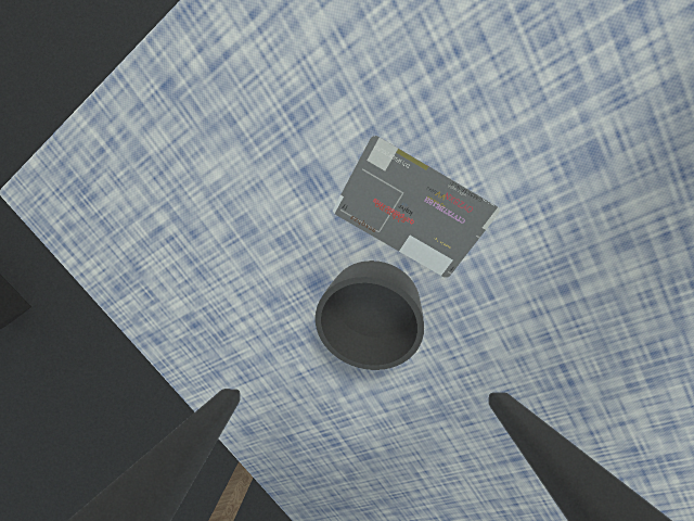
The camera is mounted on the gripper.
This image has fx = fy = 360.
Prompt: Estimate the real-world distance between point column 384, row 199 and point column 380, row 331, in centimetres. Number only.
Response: 10

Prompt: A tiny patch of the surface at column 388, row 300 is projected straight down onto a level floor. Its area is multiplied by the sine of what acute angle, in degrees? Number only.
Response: 90

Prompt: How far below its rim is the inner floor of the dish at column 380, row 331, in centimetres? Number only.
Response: 3

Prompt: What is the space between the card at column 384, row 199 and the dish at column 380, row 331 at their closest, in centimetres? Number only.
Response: 1

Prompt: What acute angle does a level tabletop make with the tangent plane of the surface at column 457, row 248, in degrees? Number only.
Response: 0

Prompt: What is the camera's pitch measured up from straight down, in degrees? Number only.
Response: 27

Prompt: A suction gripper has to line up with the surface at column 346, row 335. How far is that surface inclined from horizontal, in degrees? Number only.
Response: 84

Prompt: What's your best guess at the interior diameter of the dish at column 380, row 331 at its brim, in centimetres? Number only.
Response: 6

